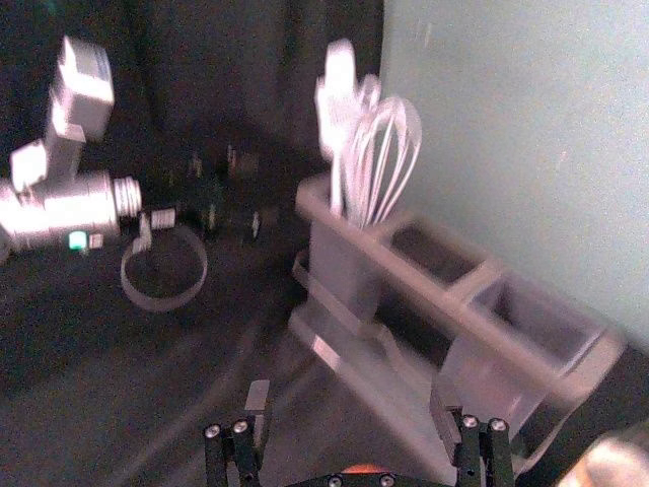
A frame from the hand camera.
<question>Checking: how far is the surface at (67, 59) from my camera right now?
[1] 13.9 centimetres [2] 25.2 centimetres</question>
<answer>[2]</answer>
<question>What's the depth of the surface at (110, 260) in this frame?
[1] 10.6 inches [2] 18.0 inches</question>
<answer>[2]</answer>
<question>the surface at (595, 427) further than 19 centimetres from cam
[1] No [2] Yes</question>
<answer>[2]</answer>
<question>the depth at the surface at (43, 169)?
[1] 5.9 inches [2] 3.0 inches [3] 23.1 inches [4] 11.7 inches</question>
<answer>[4]</answer>
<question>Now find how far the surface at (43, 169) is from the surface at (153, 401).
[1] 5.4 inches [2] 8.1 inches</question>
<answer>[2]</answer>
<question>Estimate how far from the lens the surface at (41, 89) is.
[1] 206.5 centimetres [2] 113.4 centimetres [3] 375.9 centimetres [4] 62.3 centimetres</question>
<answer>[4]</answer>
